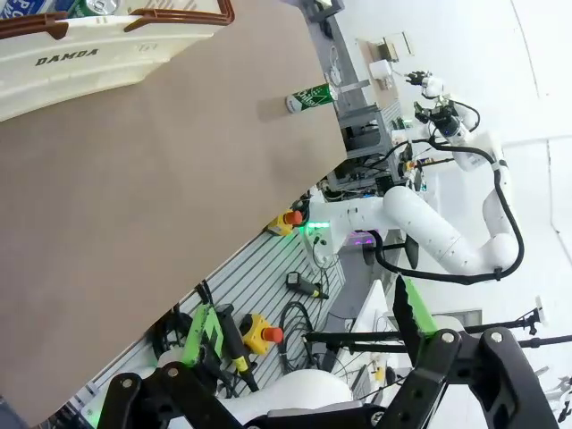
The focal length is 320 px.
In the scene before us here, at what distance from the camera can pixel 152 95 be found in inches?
18.32

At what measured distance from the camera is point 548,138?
329.4 centimetres

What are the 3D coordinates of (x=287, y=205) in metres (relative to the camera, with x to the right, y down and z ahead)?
(-0.011, -0.058, 0.792)

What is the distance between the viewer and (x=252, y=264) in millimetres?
872

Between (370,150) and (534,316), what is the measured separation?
8.122 feet

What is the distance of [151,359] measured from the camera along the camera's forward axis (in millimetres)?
543

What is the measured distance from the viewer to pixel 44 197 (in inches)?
12.28

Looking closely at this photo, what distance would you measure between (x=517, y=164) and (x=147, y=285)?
480.4cm

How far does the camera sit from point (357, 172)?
10.680 ft

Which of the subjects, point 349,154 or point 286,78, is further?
point 349,154

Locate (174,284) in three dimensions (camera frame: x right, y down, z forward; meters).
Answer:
(-0.184, 0.088, 0.479)

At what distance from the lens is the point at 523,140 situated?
3530 millimetres

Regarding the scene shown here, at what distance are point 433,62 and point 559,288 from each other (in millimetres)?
3347

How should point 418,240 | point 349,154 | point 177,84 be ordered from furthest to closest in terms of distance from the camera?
1. point 349,154
2. point 418,240
3. point 177,84

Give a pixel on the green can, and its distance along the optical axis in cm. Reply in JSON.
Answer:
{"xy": [310, 97], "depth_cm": 79.6}

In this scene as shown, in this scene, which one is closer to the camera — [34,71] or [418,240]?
[34,71]

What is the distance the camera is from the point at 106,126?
394mm

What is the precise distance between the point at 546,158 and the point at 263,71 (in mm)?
4505
